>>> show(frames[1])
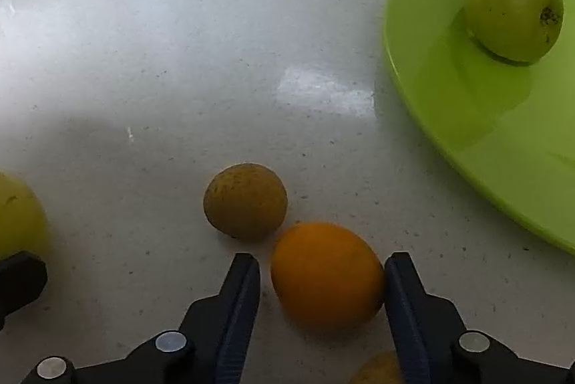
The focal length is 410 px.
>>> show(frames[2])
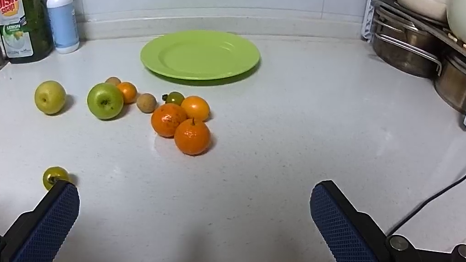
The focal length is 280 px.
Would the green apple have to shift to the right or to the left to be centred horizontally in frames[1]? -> left
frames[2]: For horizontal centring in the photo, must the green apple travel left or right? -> right
